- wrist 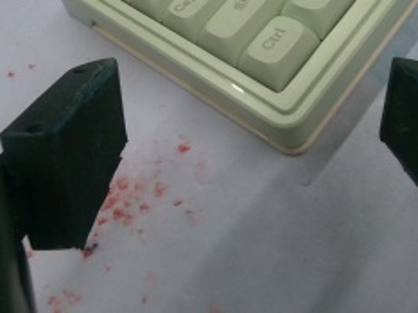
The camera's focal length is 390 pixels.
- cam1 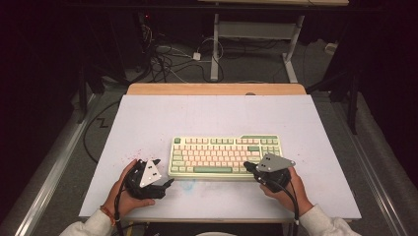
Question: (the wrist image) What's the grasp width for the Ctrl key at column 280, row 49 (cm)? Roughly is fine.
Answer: 2

